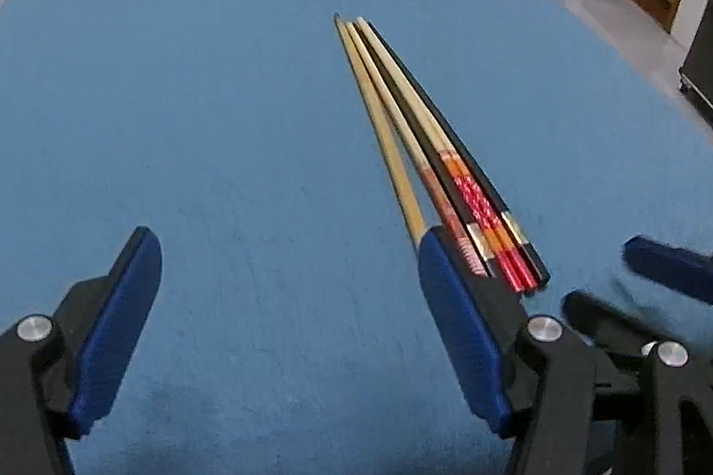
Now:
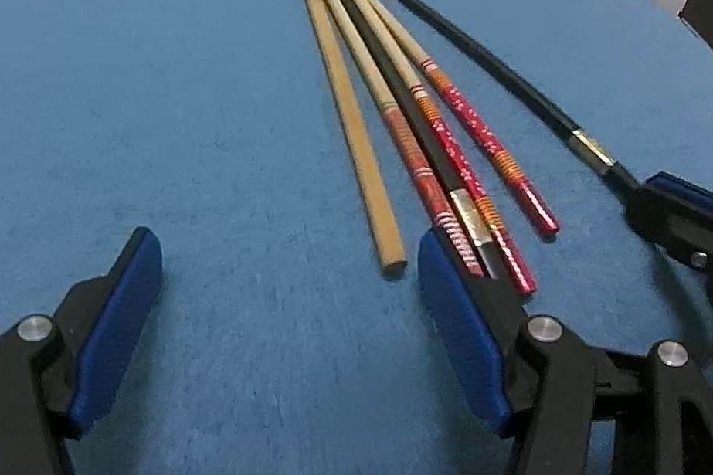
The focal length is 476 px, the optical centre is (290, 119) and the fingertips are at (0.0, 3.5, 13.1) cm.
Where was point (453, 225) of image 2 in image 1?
[467, 247]
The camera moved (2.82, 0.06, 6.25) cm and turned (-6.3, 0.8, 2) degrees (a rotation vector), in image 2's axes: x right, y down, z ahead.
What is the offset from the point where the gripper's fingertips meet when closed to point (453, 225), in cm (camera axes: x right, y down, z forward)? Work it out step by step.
In image 1: (467, 247)
Lens distortion: too large to triangulate
Depth by eye ≈ 13.2 cm
Right of the camera ≈ 4.8 cm
Down from the camera ≈ 3.1 cm
Offset = (right, down, depth) - fingertips = (4.8, 3.1, 13.2) - (0.0, 3.5, 13.1) = (4.8, -0.4, 0.1) cm
Would closing now pinch that exact spot? maybe
